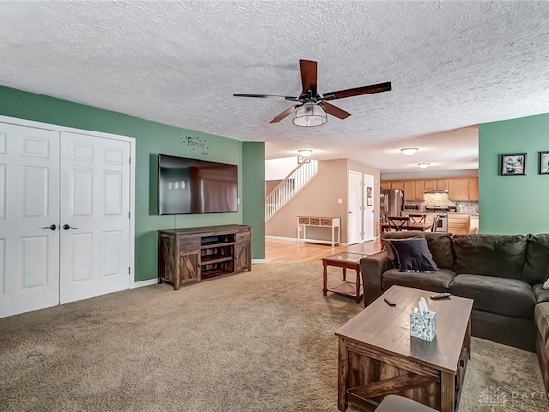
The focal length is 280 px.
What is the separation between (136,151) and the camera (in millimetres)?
4184

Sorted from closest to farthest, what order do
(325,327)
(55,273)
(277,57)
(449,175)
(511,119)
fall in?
(277,57) → (325,327) → (55,273) → (511,119) → (449,175)

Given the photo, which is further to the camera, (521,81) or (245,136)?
(245,136)

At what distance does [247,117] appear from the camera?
4067 mm

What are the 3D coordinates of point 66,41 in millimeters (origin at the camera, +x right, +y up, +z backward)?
(-1592, 1260, -2171)

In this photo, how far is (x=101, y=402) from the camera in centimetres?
178

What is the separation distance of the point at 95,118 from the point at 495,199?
576 centimetres

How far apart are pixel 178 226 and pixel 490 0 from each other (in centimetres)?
446

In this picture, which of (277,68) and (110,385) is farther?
(277,68)

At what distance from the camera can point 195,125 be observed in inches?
180

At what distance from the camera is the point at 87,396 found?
72.0 inches

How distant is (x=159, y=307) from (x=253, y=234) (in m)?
2.66

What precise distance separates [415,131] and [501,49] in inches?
104

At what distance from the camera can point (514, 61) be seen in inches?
97.5

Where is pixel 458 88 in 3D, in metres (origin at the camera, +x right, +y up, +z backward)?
(1.98, 1.26, -3.04)

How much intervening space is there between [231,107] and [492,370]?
3670mm

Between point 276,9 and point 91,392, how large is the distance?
276cm

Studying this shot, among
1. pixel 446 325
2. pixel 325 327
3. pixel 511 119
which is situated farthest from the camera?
pixel 511 119

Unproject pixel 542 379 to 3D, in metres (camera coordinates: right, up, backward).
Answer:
(1.90, -1.23, -2.01)

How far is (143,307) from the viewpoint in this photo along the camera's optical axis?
3.40m

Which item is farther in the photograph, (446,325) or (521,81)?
(521,81)

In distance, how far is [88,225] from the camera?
3688 mm

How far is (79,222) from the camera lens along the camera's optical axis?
361 cm
